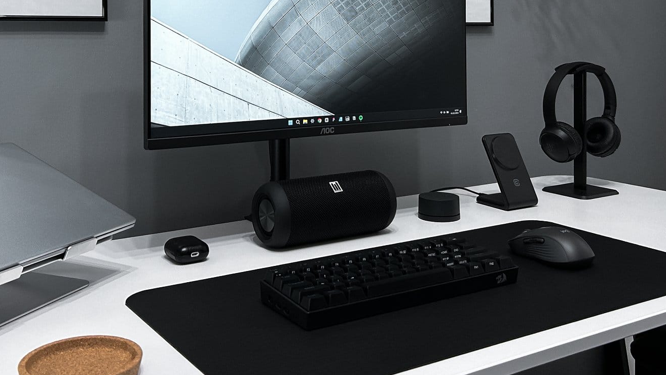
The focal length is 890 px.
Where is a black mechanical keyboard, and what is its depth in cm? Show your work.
Location: (381, 279)
Endpoints: (261, 297), (511, 261)
Span in pixels = √((511 − 261)² + (297 − 261)²) = 253 px
Physical span ≈ 29.4 cm
Distance from the camera = focal length × physical span ÷ span in pixels = 890 × 29.4 ÷ 253 = 103.4 cm
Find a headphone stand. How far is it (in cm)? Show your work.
Location: (580, 159)
Endpoints: (580, 71), (580, 199)
Span in pixels = 199 − 71 = 128 px
Physical span ≈ 23.0 cm
Distance from the camera = focal length × physical span ÷ span in pixels = 890 × 23.0 ÷ 128 = 159.9 cm
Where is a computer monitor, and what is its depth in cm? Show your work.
Location: (298, 25)
Endpoints: (146, 22), (462, 28)
Span in pixels = √((462 − 146)² + (28 − 22)²) = 316 px
Physical span ≈ 46.8 cm
Distance from the camera = focal length × physical span ÷ span in pixels = 890 × 46.8 ÷ 316 = 131.8 cm
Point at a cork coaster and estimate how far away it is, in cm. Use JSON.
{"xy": [80, 367], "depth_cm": 85.8}
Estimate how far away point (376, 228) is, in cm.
130.7
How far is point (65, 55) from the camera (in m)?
1.361
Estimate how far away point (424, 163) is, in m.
1.733
